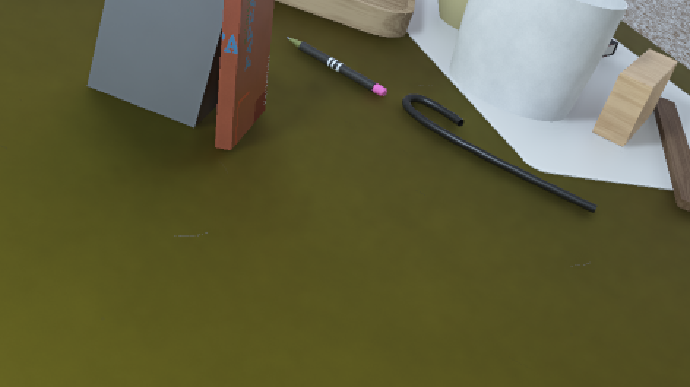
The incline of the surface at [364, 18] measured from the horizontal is 90 deg.
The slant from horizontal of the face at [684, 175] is 0 deg.
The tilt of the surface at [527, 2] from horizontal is 89 deg.
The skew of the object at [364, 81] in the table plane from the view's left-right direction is 35 deg.
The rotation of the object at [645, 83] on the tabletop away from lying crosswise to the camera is 62 deg.
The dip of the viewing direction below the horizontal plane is 26 deg.
